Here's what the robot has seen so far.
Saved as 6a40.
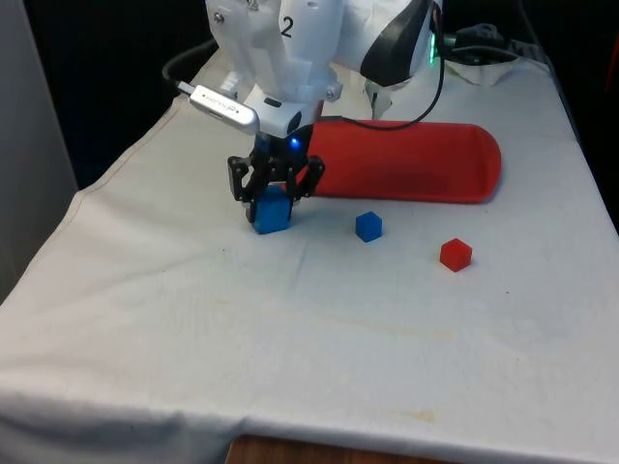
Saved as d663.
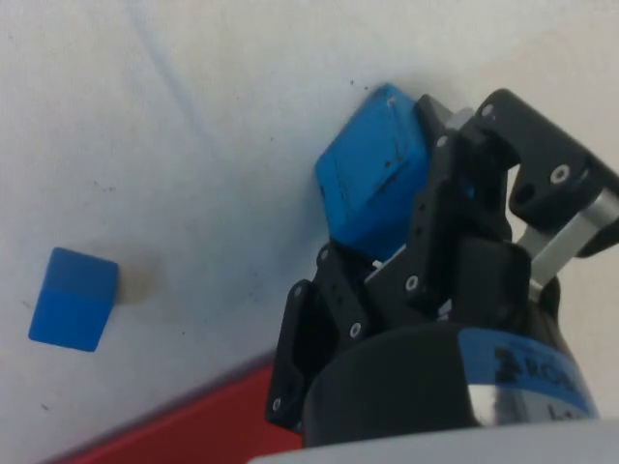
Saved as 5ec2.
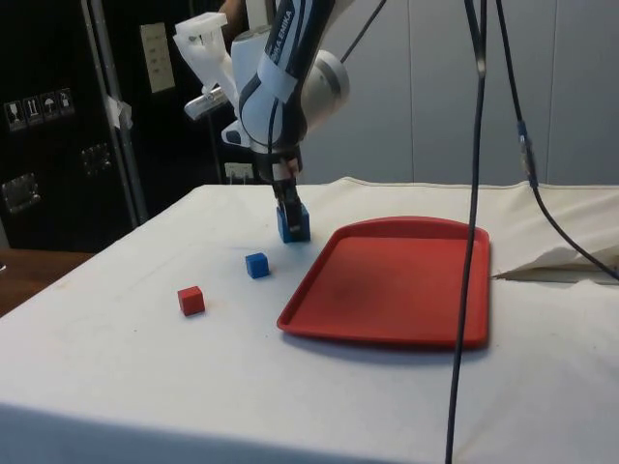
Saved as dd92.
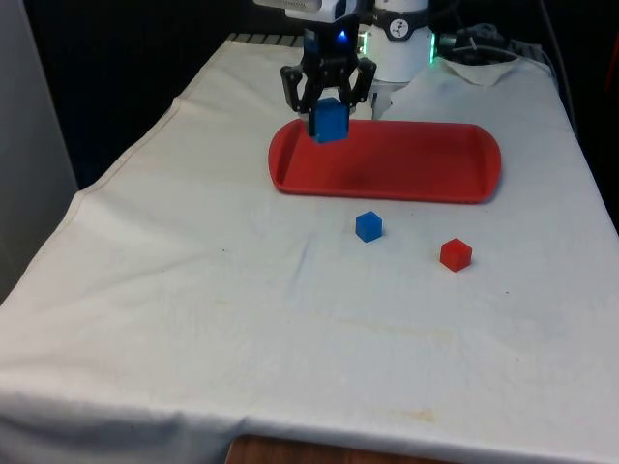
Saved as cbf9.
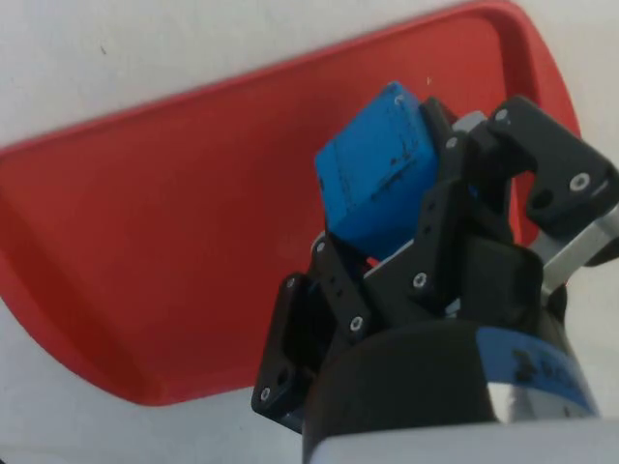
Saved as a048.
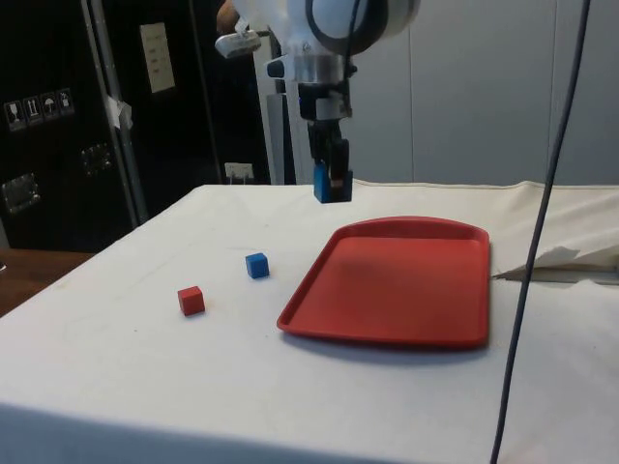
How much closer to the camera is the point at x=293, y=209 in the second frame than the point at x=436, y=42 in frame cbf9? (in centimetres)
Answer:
5.9 cm
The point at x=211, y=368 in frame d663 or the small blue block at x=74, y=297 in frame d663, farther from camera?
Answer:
the point at x=211, y=368 in frame d663
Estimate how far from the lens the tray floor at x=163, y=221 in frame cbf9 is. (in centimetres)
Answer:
39.7 cm
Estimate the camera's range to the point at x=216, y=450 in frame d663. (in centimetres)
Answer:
35.3 cm
